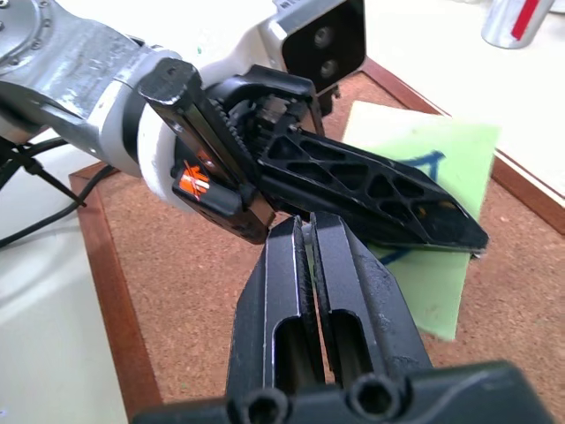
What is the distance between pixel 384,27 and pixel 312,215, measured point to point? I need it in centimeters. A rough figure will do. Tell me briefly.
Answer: Pixel 384,27 and pixel 312,215 sit about 37 centimetres from each other.
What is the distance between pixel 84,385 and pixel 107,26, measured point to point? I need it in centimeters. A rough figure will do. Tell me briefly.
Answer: Pixel 84,385 and pixel 107,26 sit about 19 centimetres from each other.
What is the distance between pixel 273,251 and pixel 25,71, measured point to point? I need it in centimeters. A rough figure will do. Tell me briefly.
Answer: Pixel 273,251 and pixel 25,71 sit about 14 centimetres from each other.
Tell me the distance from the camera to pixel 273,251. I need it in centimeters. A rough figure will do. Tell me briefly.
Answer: The camera's distance to pixel 273,251 comes out to 8 centimetres.
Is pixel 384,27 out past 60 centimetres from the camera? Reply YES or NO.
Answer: NO
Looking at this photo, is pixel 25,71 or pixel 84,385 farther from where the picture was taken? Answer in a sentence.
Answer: Out of pixel 25,71 and pixel 84,385, the one further from the camera is pixel 84,385.
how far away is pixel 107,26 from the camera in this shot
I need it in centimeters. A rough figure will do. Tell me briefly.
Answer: The depth of pixel 107,26 is 15 centimetres.
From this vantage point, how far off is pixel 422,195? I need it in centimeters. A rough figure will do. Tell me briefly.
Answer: The camera sees pixel 422,195 at a depth of 11 centimetres.
